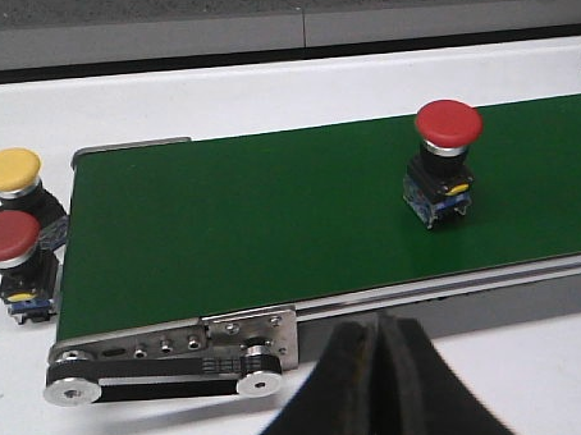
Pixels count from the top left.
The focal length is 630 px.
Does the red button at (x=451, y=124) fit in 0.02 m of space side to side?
No.
